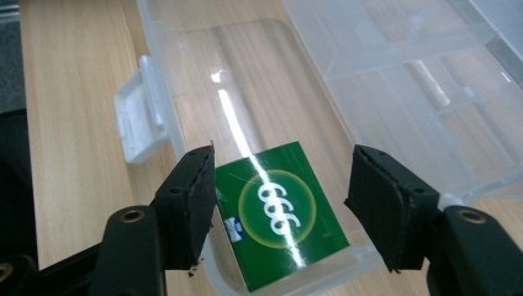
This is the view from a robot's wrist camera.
<question>From this vantage point, how far off is the green pack at x=281, y=226?</question>
<answer>Maybe 18 cm.</answer>
<question>Give me the width of the green pack at x=281, y=226, please.</question>
<answer>The green pack at x=281, y=226: about 7 cm.</answer>
